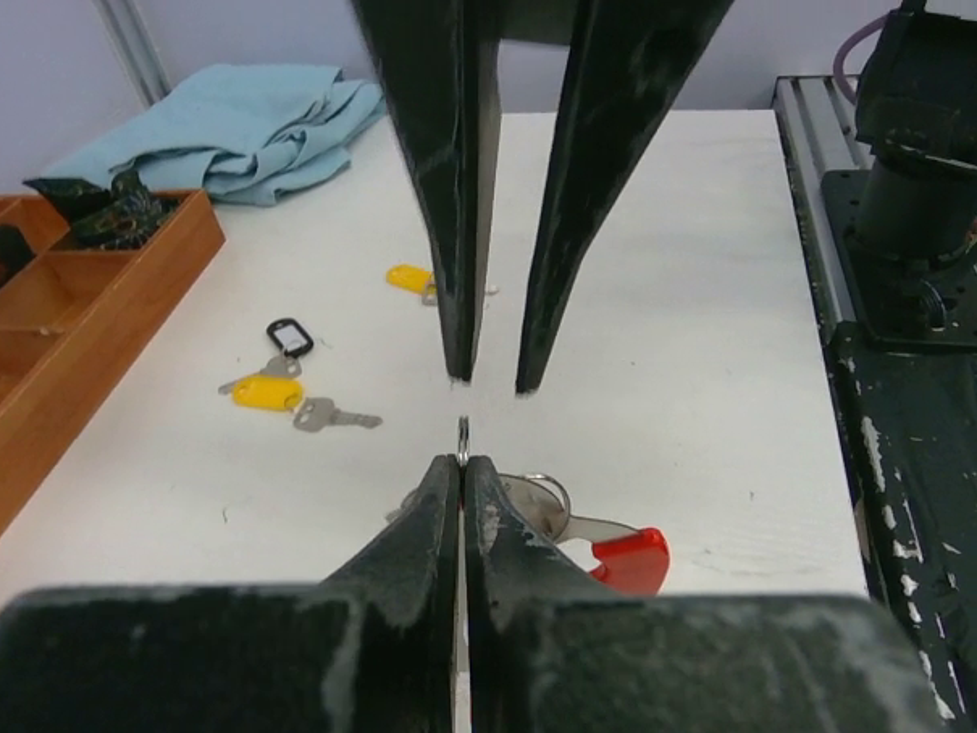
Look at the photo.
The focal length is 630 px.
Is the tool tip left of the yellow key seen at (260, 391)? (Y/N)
N

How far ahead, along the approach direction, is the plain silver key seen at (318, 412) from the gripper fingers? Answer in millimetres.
147 millimetres

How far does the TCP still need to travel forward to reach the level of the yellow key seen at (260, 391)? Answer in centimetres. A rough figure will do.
17 centimetres

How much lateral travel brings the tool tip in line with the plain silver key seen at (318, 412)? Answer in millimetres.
left: 88 millimetres

